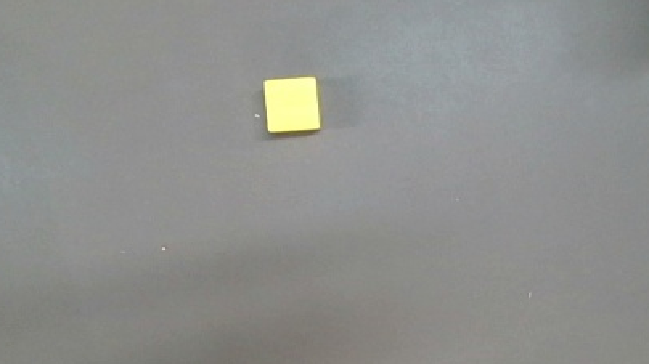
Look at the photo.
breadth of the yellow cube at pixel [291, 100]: 5.1 cm
